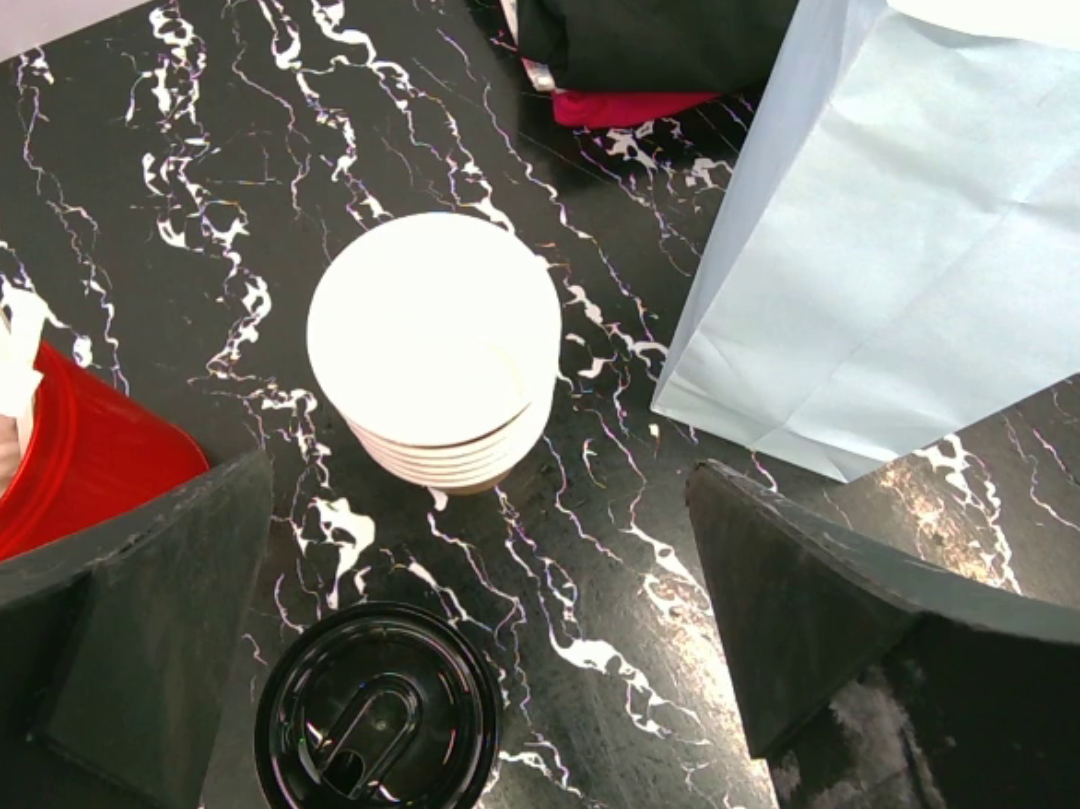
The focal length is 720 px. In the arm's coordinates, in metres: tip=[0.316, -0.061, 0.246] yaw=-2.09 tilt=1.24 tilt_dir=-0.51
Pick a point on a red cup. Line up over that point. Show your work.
Red cup: pixel (98, 457)
Going straight down, the gripper lands at: (507, 593)
Gap right in the image ≈ -0.158 m
Gap up in the image ≈ 0.039 m
Image right, in the arm's axes = (cos(yaw), sin(yaw)) = (cos(-2.09), sin(-2.09)) = (-0.496, -0.868)
Image up, in the arm's axes = (-sin(yaw), cos(yaw)) = (0.868, -0.496)
Move = gap right * image right + gap up * image up = -0.158 * (-0.496, -0.868) + 0.039 * (0.868, -0.496) = (0.112, 0.118) m
Goal = tip + move = (0.316, -0.061) + (0.112, 0.118) = (0.428, 0.057) m
Distance to move = sqrt(0.112^2 + 0.118^2) = 0.163 m
Already lined up (within 0.02 m)? 0.163 >= 0.02, so no
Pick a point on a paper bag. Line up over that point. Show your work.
Paper bag: pixel (885, 292)
Going straight down, the gripper lands at: (507, 593)
Gap right in the image ≈ 0.124 m
Gap up in the image ≈ 0.075 m
Image right, in the arm's axes = (cos(yaw), sin(yaw)) = (cos(-2.09), sin(-2.09)) = (-0.496, -0.868)
Image up, in the arm's axes = (-sin(yaw), cos(yaw)) = (0.868, -0.496)
Move = gap right * image right + gap up * image up = 0.124 * (-0.496, -0.868) + 0.075 * (0.868, -0.496) = (0.004, -0.145) m
Goal = tip + move = (0.316, -0.061) + (0.004, -0.145) = (0.320, -0.206) m
Distance to move = sqrt(0.004^2 + (-0.145)^2) = 0.145 m
Already lined up (within 0.02 m)? 0.145 >= 0.02, so no
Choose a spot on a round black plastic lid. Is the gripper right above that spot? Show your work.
Round black plastic lid: pixel (376, 719)
Going straight down, the gripper lands at: (507, 593)
Gap right in the image ≈ -0.050 m
Gap up in the image ≈ -0.055 m
Image right, in the arm's axes = (cos(yaw), sin(yaw)) = (cos(-2.09), sin(-2.09)) = (-0.496, -0.868)
Image up, in the arm's axes = (-sin(yaw), cos(yaw)) = (0.868, -0.496)
Move = gap right * image right + gap up * image up = -0.050 * (-0.496, -0.868) + (-0.055) * (0.868, -0.496) = (-0.023, 0.071) m
Goal = tip + move = (0.316, -0.061) + (-0.023, 0.071) = (0.293, 0.010) m
Distance to move = sqrt((-0.023)^2 + 0.071^2) = 0.075 m
Lined up (within 0.02 m)? 0.075 >= 0.02, so no
